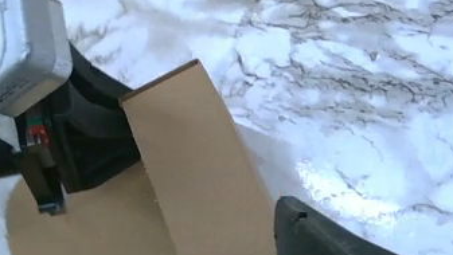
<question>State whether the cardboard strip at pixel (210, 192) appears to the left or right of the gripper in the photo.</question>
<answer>Right</answer>
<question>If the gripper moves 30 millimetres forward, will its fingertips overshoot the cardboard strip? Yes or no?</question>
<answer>No</answer>
